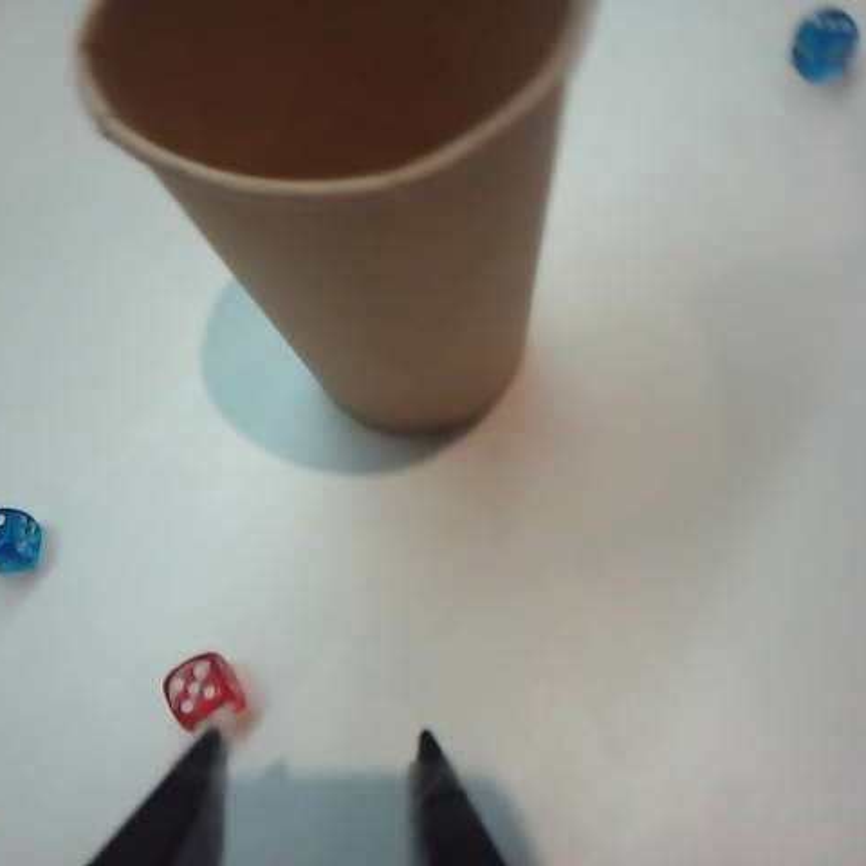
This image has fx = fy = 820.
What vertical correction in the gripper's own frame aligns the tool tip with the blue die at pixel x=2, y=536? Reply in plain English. Go 0.028 m down.
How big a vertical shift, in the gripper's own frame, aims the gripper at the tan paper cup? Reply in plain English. Around 0.048 m up, I think.
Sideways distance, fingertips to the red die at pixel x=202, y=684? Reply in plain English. From here, 0.029 m left.
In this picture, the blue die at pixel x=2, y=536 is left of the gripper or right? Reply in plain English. From what I can see, left.
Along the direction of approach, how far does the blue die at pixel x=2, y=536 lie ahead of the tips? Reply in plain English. 0.082 m in the pointing direction.
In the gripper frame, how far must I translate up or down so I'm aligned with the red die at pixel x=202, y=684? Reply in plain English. Move the gripper 0.042 m down.
